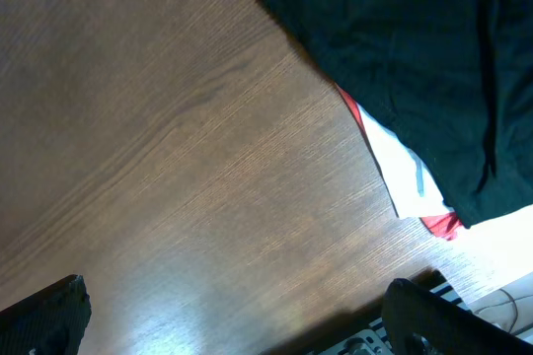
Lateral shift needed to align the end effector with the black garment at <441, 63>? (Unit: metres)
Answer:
Right 0.186 m.
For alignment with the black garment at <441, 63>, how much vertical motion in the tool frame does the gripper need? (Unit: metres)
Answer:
Up 0.045 m.
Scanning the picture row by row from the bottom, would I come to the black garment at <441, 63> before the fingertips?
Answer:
No.
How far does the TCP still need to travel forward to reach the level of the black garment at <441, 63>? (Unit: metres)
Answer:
0.235 m.
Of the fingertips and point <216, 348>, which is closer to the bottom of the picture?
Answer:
Point <216, 348>.
